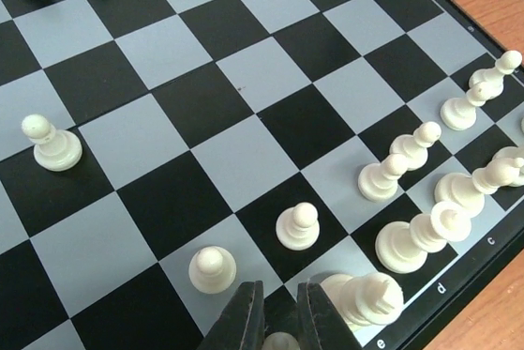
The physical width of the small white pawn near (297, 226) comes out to 1.6 centimeters.
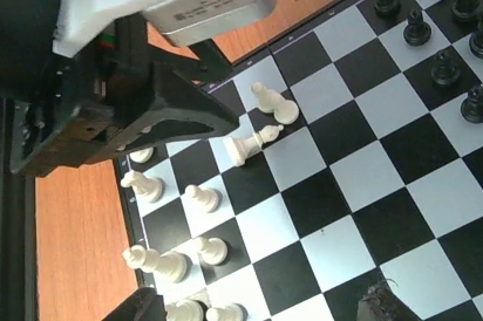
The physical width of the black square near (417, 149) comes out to 3.1 centimeters.
